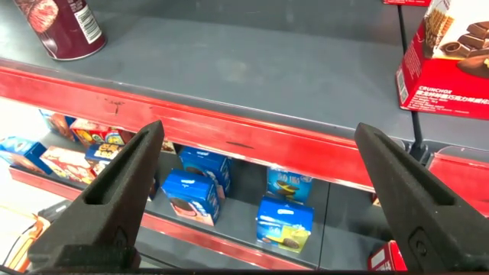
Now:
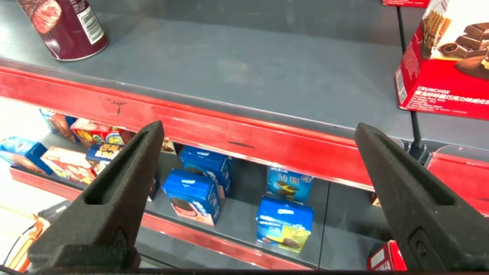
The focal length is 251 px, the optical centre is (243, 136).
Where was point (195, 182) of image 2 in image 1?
[194, 182]
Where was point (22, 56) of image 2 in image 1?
[20, 56]
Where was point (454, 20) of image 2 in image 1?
[456, 18]
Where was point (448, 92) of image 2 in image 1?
[450, 92]
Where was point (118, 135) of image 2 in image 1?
[118, 135]
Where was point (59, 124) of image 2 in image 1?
[59, 123]
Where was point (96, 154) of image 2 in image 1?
[95, 154]
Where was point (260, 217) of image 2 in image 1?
[260, 217]
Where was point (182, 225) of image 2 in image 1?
[182, 225]
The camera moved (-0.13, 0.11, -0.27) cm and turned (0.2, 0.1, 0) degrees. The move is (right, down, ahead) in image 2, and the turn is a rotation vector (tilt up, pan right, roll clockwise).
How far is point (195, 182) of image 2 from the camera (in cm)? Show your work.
In image 1: (194, 182)
Lens distortion: small
Corrected for the turn = (194, 182) rotated by (-0.2, -0.1, 0) degrees = (194, 183)
Parallax in x = 194 − 195 = -1 px, too small to triangulate
Depth ≈ 53.7 cm
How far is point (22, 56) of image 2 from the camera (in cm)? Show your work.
In image 1: (20, 56)
Lens distortion: small
Corrected for the turn = (20, 56) rotated by (-0.2, -0.1, 0) degrees = (19, 57)
Parallax in x = 19 − 22 = -3 px, too small to triangulate
Depth ≈ 29.9 cm
